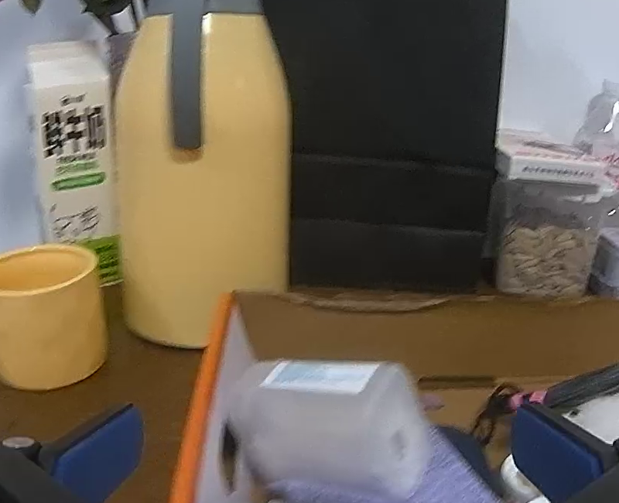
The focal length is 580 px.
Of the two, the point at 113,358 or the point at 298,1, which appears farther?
the point at 298,1

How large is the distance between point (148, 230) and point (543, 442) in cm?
34.6

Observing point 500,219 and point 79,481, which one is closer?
point 79,481

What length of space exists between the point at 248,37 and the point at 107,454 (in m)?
0.343

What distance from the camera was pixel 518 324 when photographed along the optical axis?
38.8 cm

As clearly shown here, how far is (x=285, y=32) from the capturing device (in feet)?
1.660

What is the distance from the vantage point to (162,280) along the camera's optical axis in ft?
1.380

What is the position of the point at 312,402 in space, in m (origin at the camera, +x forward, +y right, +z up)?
(0.249, 0.001, -0.066)

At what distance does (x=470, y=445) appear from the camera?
300 mm

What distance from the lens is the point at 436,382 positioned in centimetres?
40.2

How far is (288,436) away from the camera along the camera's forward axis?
0.843ft

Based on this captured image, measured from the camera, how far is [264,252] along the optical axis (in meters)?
0.440

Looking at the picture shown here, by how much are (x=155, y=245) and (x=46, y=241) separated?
0.516 feet

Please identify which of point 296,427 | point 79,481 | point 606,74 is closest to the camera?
point 79,481

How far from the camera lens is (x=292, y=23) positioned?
503mm

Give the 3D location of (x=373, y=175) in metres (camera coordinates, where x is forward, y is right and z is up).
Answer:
(0.535, 0.059, 0.071)

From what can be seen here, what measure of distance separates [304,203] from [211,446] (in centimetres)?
33.5
